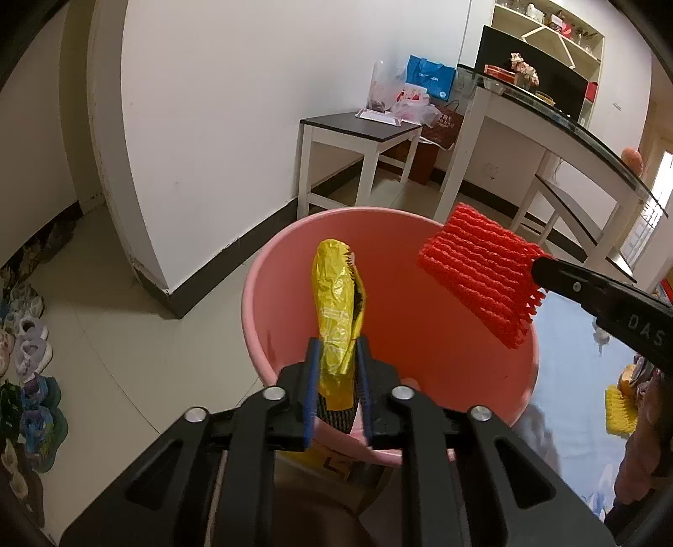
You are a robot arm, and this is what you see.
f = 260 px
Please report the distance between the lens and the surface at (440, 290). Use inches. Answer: Close to 10.2 inches.
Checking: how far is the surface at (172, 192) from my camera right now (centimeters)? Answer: Estimated at 49.5 centimeters.
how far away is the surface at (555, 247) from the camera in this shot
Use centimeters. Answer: Roughly 149.9 centimeters.
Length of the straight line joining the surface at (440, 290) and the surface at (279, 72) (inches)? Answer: About 30.1 inches apart.
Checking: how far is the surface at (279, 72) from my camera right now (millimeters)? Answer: Roughly 584 millimeters from the viewpoint.
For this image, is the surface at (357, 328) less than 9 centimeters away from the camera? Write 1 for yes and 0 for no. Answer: 0
